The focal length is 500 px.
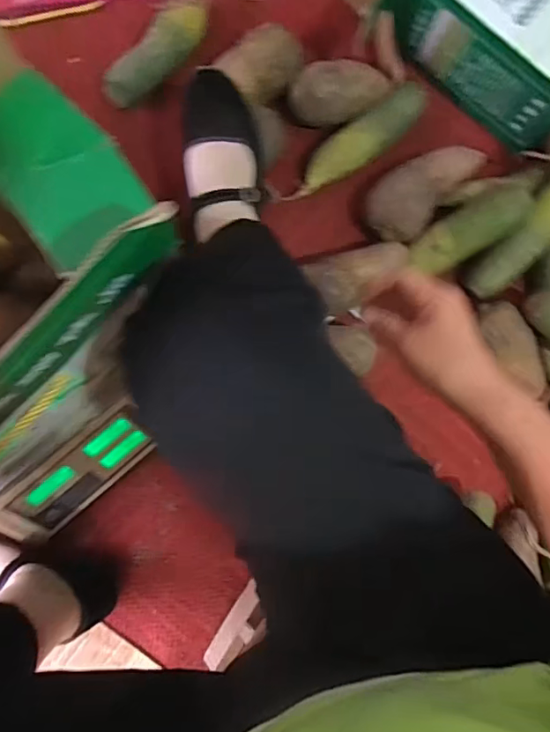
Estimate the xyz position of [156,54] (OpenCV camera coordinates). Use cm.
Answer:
(-15.0, -39.6, 63.3)

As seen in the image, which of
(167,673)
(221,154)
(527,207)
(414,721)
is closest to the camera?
(414,721)

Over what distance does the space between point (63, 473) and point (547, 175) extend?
2.356 ft

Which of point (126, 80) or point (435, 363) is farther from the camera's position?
point (126, 80)

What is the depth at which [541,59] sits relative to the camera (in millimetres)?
583

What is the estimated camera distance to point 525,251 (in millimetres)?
657

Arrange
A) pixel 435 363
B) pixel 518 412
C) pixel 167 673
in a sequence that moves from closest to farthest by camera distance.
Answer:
pixel 518 412 < pixel 435 363 < pixel 167 673

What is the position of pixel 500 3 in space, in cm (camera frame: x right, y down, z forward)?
(26.6, -42.9, 58.8)

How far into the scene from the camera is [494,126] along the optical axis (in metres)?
0.692

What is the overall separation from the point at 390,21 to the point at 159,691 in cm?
81.1

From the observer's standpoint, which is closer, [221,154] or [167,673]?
[167,673]

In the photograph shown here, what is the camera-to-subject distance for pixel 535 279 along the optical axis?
688 mm

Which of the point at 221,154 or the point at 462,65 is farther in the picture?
the point at 462,65

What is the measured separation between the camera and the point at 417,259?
652mm

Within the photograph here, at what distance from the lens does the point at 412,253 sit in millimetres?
653

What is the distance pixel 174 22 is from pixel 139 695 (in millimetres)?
751

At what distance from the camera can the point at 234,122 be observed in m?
0.589

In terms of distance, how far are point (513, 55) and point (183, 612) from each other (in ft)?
2.639

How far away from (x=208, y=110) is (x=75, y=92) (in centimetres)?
23.8

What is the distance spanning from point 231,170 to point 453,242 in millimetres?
298

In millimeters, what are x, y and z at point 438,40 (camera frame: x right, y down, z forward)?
(212, -421, 645)

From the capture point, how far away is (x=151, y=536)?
2.155 ft

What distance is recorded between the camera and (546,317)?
2.049 feet
